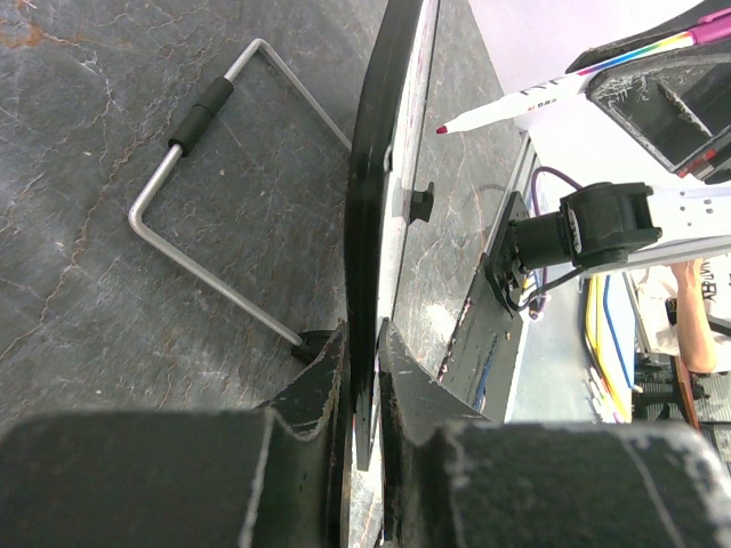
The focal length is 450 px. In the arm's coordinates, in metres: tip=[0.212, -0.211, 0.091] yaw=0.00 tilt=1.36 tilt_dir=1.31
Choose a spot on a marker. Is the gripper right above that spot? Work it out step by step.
Marker: at (712, 29)
Spot straight below the gripper: (216, 363)
Gap right in the picture ≈ 0.109 m
Gap up in the picture ≈ 0.147 m
Picture right, in the arm's axes = (cos(yaw), sin(yaw)) = (cos(0.00), sin(0.00)) = (1.000, 0.000)
Picture up, in the arm's axes = (-sin(yaw), cos(yaw)) = (0.000, 1.000)
Move = gap right × picture right + gap up × picture up = 0.109 × (1.000, 0.000) + 0.147 × (0.000, 1.000) = (0.109, 0.147) m
Target = tip + move = (0.212, -0.211) + (0.109, 0.147) = (0.321, -0.064) m
Distance to move = √(0.109² + 0.147²) = 0.183 m
Lined up (within 0.02 m)? 0.183 ≥ 0.02, so no
